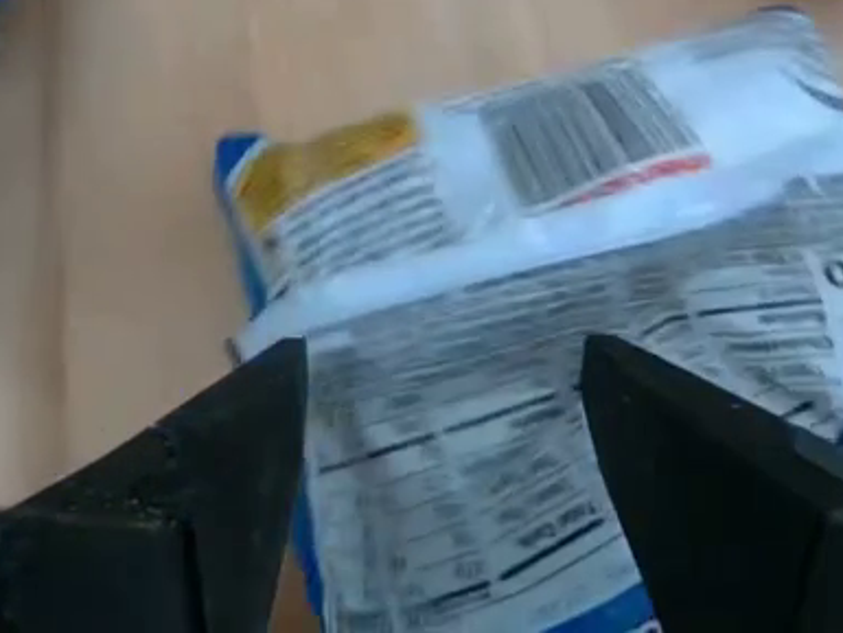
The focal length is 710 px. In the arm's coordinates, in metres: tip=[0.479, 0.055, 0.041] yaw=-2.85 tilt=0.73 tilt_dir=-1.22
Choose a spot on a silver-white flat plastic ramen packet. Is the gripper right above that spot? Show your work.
Silver-white flat plastic ramen packet: at (592, 303)
Spot straight below the gripper: (443, 362)
Error right in the picture ≈ 0.023 m
Error up in the picture ≈ 0.008 m
Picture right, in the arm's axes = (cos(yaw), sin(yaw)) = (cos(-2.85), sin(-2.85)) = (-0.958, -0.287)
Picture up, in the arm's axes = (-sin(yaw), cos(yaw)) = (0.287, -0.958)
Move = error right · picture right + error up · picture up = 0.023 · (-0.958, -0.287) + 0.008 · (0.287, -0.958) = (-0.020, -0.014) m
Goal = tip + move = (0.479, 0.055) + (-0.020, -0.014) = (0.459, 0.041) m
Distance to move = √((-0.020)² + (-0.014)²) = 0.024 m
Lined up (within 0.02 m)? 0.024 ≥ 0.02, so no
